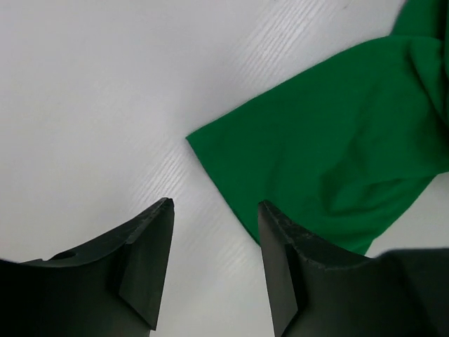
gripper has to go left to reach the green cloth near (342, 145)? -> No.
Along the gripper's pointing direction, would the green cloth lie beyond a 20 centimeters advance? -> No.
